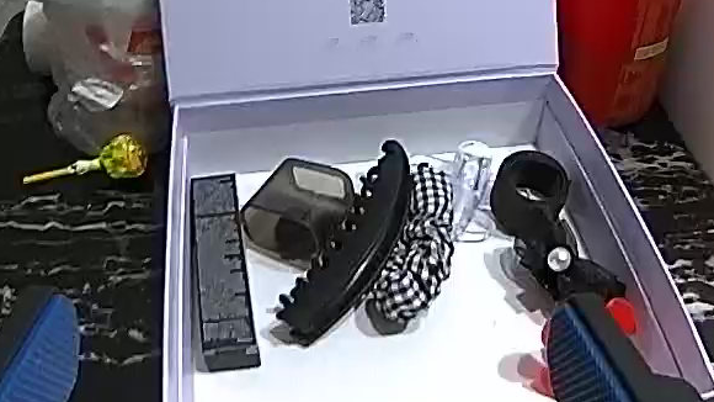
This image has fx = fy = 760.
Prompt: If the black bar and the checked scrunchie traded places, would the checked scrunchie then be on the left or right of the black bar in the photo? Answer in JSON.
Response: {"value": "left"}

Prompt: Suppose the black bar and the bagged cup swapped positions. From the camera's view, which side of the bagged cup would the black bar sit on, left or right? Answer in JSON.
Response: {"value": "left"}

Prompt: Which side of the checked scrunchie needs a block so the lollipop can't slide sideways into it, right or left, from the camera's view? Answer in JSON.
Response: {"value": "left"}

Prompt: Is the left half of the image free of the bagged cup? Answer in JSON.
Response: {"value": "no"}

